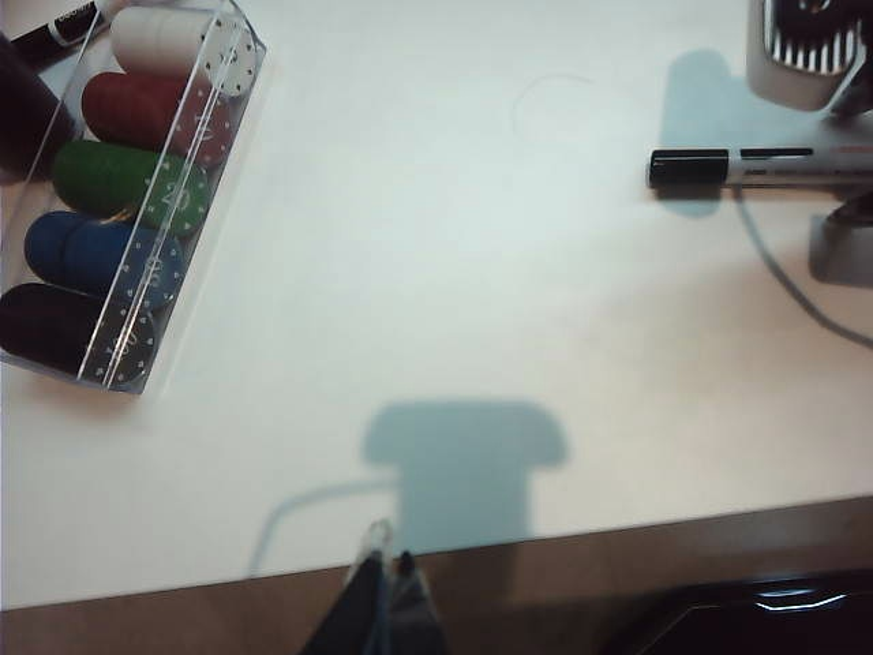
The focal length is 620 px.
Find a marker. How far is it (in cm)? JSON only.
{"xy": [835, 164], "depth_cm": 25.2}
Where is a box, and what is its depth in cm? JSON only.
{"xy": [107, 217], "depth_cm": 31.0}
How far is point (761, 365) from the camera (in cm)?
25.5
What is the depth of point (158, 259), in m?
0.31
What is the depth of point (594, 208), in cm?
28.6
